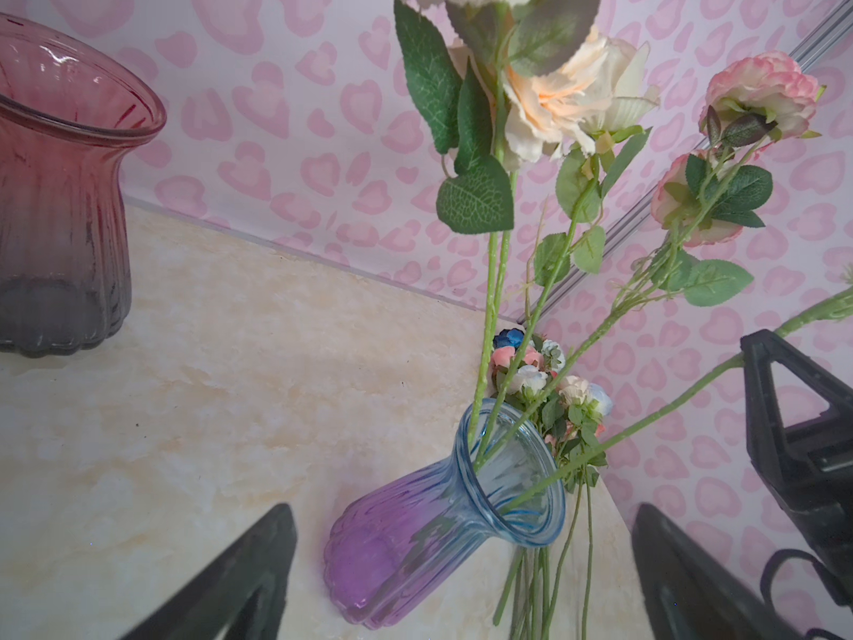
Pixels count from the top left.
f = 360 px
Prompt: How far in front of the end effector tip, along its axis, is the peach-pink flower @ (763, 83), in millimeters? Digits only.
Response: 242

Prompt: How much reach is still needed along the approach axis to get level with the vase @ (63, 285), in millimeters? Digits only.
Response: 201

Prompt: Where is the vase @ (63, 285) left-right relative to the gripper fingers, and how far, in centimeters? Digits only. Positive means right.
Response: -30.4

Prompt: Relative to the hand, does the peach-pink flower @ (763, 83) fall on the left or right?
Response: right

